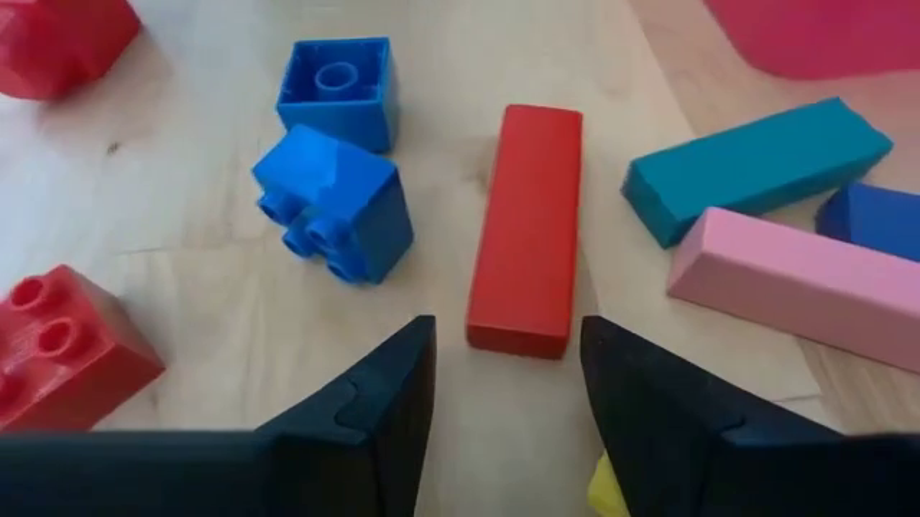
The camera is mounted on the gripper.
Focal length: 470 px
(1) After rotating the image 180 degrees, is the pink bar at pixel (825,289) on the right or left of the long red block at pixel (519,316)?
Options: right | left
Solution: left
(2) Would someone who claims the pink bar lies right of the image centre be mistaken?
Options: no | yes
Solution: no
